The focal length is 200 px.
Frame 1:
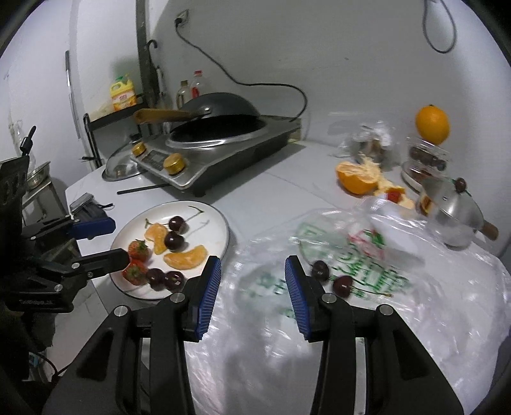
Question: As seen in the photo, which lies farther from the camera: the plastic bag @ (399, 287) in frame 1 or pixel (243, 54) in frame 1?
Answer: pixel (243, 54) in frame 1

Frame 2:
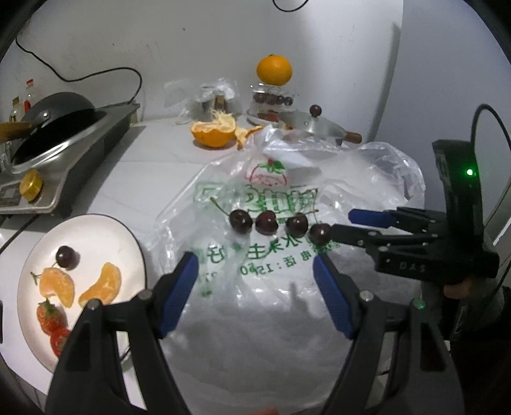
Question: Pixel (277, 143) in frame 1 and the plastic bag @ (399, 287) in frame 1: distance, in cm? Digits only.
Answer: 43.1

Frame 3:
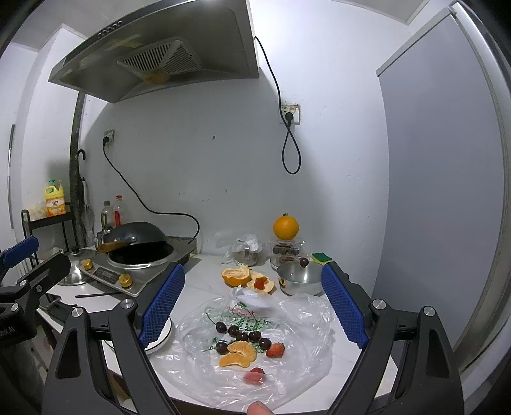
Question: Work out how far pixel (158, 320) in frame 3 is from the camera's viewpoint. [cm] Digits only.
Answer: 7.2

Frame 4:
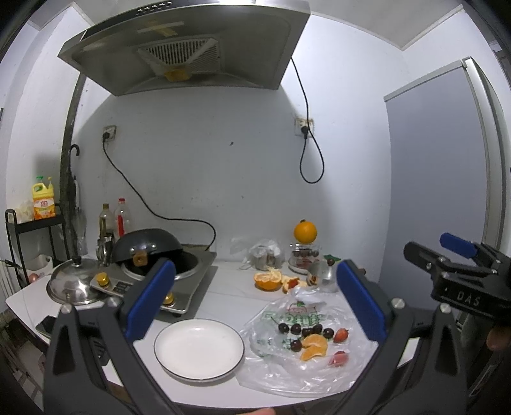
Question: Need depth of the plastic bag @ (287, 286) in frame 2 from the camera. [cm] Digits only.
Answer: 18.3

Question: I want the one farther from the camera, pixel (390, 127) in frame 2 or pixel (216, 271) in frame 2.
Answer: pixel (390, 127) in frame 2

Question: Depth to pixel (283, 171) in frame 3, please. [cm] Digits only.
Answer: 81.7

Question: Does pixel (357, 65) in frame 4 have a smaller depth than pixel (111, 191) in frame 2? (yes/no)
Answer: No.

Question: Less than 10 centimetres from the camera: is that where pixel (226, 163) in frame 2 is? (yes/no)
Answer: No.

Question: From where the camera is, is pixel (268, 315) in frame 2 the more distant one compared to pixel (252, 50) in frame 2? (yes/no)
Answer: No.

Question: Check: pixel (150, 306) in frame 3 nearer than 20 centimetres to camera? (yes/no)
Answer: Yes.

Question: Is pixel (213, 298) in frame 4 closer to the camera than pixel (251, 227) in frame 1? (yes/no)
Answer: No.

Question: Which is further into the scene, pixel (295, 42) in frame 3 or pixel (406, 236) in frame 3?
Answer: pixel (295, 42) in frame 3

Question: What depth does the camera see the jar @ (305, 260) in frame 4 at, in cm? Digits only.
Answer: 75.9

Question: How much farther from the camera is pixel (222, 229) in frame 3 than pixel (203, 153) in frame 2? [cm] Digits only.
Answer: 50.4

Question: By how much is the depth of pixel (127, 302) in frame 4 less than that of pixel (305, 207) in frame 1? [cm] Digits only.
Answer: 27.6

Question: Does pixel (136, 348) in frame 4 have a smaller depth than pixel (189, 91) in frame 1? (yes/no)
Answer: Yes.

